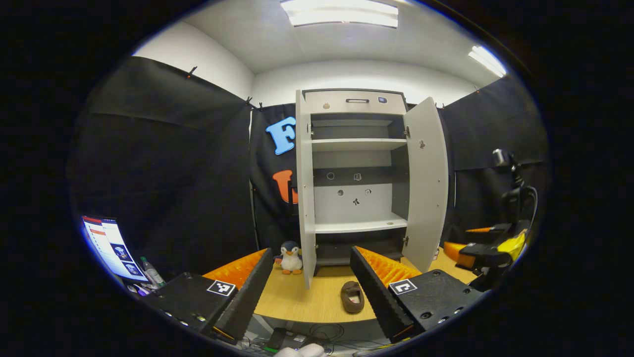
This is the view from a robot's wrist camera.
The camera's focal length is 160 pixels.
What's the distance from my viewpoint to the penguin toy near x=290, y=258?
27.8 in.
Estimate the real-world distance between the white shoe cabinet near x=359, y=225 and the penguin toy near x=290, y=258.
15.5 in.
Depth ordering question: the white shoe cabinet near x=359, y=225 in front of pixel x=308, y=161 relative to the camera?
Nope.
So which is further, pixel x=218, y=147 or pixel x=369, y=278?
Pixel x=218, y=147.
depth from camera for pixel x=379, y=103
23.4 in.
Please report the distance between the lens and pixel x=413, y=192.
22.9 in.
What's the camera's distance to pixel x=420, y=211?
20.1 in.
what is distance of pixel x=310, y=293 to the camera
21.2 in.
